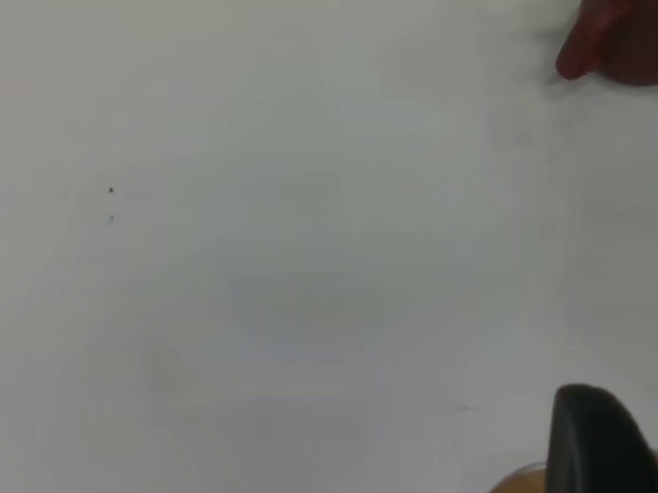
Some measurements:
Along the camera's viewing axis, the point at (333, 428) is 46.1cm out.
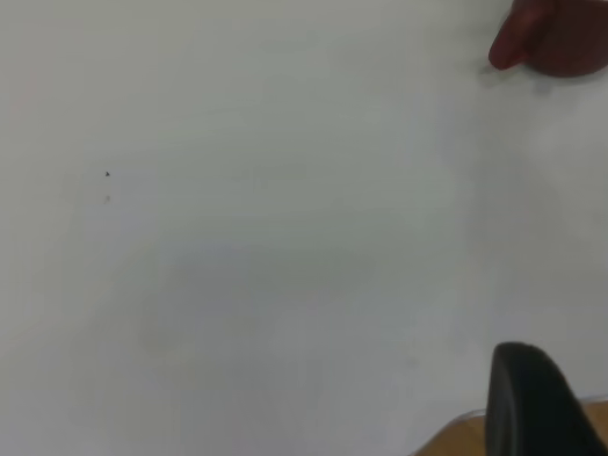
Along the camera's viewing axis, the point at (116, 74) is 57.6cm out.
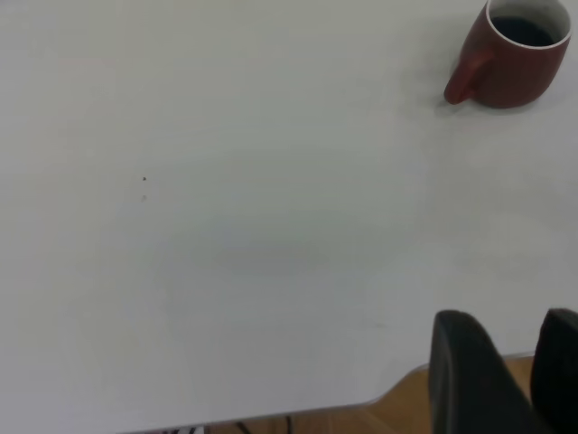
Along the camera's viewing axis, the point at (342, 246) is 49.9cm out.
